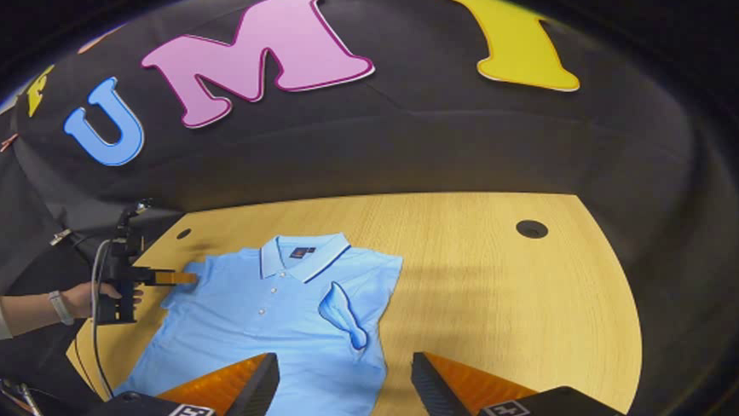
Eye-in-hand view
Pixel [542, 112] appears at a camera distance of 0.407 meters.
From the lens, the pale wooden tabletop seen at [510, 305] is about 0.321 meters away.
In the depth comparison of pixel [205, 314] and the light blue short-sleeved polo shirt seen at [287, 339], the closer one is the light blue short-sleeved polo shirt seen at [287, 339].
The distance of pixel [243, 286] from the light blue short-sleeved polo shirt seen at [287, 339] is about 0.163 meters.
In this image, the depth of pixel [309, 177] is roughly 0.609 meters.
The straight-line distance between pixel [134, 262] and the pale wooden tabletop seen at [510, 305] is 1.005 meters.
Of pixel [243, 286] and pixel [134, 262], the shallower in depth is pixel [243, 286].
